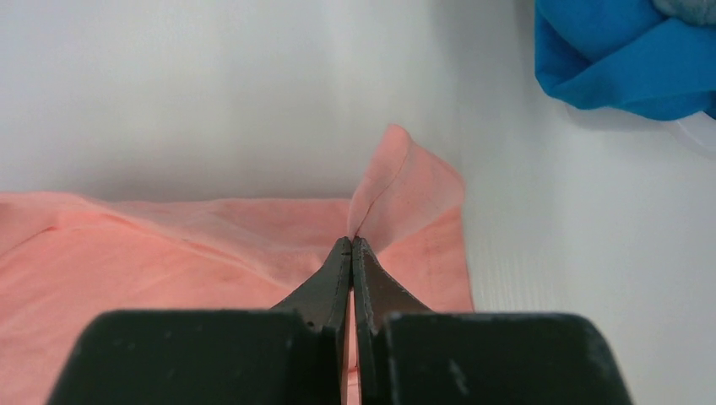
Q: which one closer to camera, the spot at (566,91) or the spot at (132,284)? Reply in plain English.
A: The nearer to the camera, of the spot at (566,91) and the spot at (132,284), is the spot at (566,91).
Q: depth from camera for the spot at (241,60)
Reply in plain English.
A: The camera sees the spot at (241,60) at a depth of 23.7cm.
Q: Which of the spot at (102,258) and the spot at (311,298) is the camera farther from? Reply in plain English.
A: Given the spot at (102,258) and the spot at (311,298), the farther one from the lens is the spot at (102,258).
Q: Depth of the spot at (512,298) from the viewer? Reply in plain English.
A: Seen from the camera, the spot at (512,298) lies at a depth of 23.5cm.
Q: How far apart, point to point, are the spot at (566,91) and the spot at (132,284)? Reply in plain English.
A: Measured in 3D, the distance from the spot at (566,91) to the spot at (132,284) is 25.4cm.
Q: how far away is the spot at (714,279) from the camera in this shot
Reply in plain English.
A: The spot at (714,279) sits 24.1cm from the camera.
